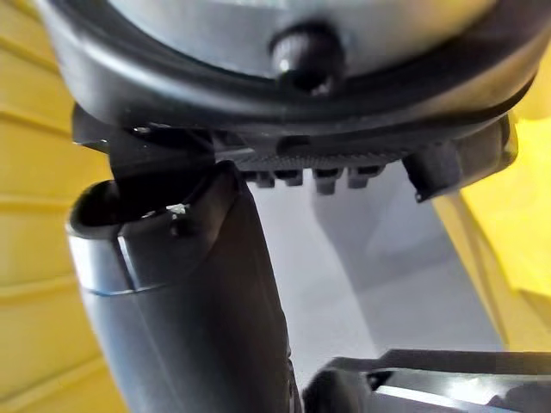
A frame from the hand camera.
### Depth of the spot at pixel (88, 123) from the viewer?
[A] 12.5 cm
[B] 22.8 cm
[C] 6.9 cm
C

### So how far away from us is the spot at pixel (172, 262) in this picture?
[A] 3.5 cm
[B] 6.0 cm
B

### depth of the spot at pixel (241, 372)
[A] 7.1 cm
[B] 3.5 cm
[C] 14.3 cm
A

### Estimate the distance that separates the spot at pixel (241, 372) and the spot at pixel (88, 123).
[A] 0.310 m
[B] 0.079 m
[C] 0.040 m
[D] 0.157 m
B

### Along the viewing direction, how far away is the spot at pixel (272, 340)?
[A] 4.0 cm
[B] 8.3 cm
B

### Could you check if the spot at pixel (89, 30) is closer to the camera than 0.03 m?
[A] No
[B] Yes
A

